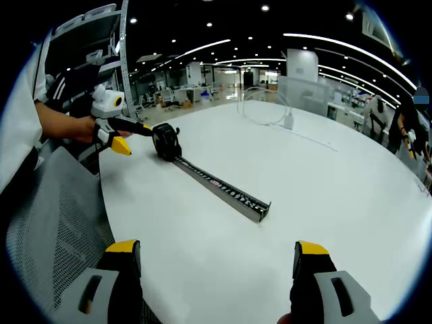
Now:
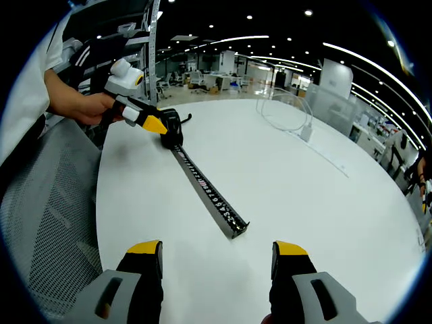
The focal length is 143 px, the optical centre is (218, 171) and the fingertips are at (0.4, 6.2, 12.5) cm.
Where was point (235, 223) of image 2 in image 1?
[258, 207]
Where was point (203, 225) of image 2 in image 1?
[225, 218]
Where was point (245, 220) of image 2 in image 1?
[266, 202]
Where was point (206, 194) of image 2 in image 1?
[222, 191]
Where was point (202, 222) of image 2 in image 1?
[224, 216]
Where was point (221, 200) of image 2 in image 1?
[238, 192]
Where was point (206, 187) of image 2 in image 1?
[220, 185]
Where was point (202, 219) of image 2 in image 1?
[223, 213]
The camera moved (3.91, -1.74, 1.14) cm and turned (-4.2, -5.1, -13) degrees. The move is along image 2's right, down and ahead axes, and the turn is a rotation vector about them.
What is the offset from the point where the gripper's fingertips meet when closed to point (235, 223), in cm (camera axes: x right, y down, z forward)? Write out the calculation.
In image 1: (258, 207)
Lens distortion: small
Corrected for the turn = (258, 207) rotated by (4.2, 5.1, 13) degrees = (263, 206)
Disparity in x = 263 - 235 = 28 px
Pixels from centre = 263 - 218 = 45 px
Depth = (focal length * move right - pixels from centre * move ahead) / disparity = (143 * 3.91 - 45 * 1.14) / 28 = (559.13 - 51.3) / 28 = 507.83 / 28 = 18.1 cm
Right of the camera: about 2.3 cm
Down from the camera: about 6.9 cm
From the fingertips = (right, down, depth) - fingertips = (2.3, 6.9, 18.1) - (0.4, 6.2, 12.5) = (1.9, 0.7, 5.6) cm
Between the fingers? no
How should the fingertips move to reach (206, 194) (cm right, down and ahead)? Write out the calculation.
In image 1: (222, 191)
Lens distortion: small
Corrected for the turn = (222, 191) rotated by (4.2, 5.1, 13) degrees = (231, 182)
Disparity in x = 231 - 206 = 25 px
Pixels from centre = 231 - 218 = 13 px
Depth = (focal length * move right - pixels from centre * move ahead) / disparity = (143 * 3.91 - 13 * 1.14) / 25 = (559.13 - 14.82) / 25 = 544.31 / 25 = 21.8 cm
Right of the camera = (x - centre x) * depth / focal length = (206 - 218) * 21.8 / 143 = -1.8 cm
Down from the camera = (y - centre y) * depth / focal length = (194 - 171) * 21.8 / 143 = 3.5 cm
From the fingertips = (right, down, depth) - fingertips = (-1.8, 3.5, 21.8) - (0.4, 6.2, 12.5) = (-2.2, -2.7, 9.3) cm
Between the fingers? no
